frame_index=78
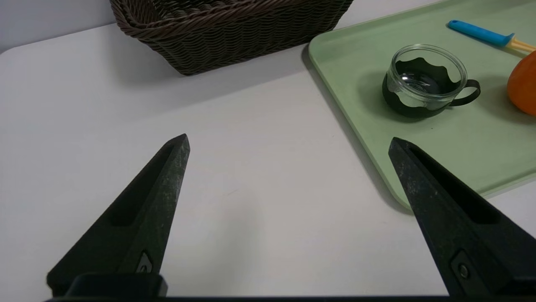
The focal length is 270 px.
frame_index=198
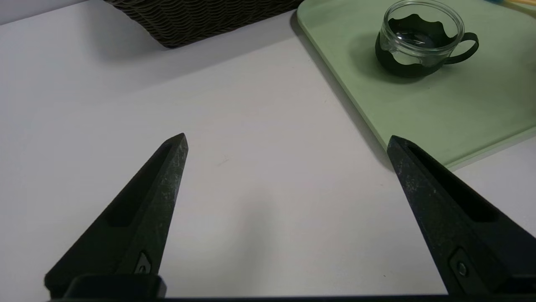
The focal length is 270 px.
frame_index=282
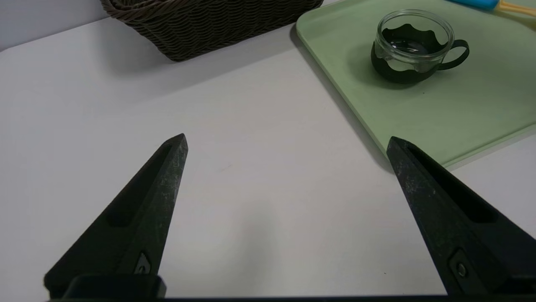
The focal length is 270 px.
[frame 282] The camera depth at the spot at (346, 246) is 23 cm.
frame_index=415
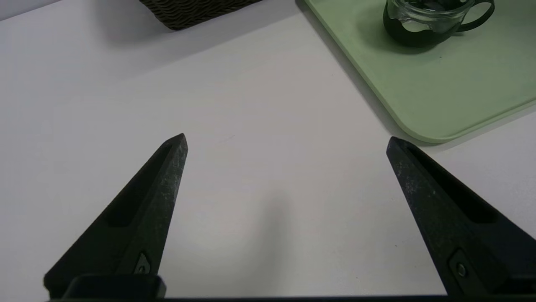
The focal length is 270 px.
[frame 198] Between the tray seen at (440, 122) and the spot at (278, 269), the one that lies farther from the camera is the tray seen at (440, 122).
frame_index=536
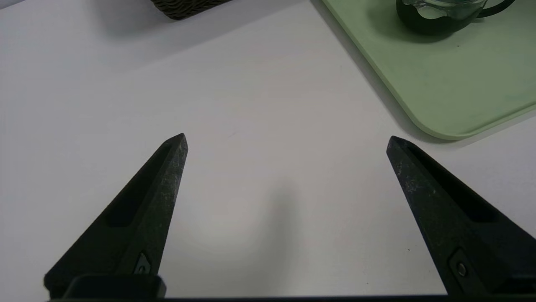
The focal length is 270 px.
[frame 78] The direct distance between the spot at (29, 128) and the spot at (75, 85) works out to 8 cm.
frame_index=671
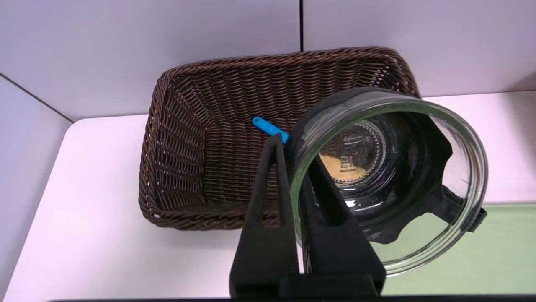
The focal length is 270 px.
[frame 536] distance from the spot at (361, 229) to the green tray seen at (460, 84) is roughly 16 cm
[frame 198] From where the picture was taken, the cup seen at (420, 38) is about 30 cm away.
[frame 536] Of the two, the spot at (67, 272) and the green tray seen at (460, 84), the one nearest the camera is the spot at (67, 272).
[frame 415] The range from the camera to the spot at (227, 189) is 24 cm.
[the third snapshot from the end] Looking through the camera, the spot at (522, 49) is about 27 cm away.
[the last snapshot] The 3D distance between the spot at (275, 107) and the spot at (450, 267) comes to 28 cm.
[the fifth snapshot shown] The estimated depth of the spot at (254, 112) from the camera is 26 cm.
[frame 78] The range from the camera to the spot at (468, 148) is 29 cm.
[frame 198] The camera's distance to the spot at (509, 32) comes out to 31 cm.
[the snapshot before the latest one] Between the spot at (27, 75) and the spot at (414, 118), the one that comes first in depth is the spot at (414, 118).
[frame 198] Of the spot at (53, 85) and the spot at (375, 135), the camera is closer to the spot at (375, 135).
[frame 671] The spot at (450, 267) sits 30 cm from the camera.
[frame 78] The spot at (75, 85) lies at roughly 36 cm from the camera.
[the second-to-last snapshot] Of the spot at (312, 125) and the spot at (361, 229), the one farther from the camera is the spot at (312, 125).
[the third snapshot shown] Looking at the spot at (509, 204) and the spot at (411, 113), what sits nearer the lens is the spot at (509, 204).
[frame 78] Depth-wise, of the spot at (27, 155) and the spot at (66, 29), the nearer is the spot at (27, 155).
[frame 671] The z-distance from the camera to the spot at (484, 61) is 34 cm.
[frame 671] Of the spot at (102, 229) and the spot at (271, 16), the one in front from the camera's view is the spot at (271, 16).
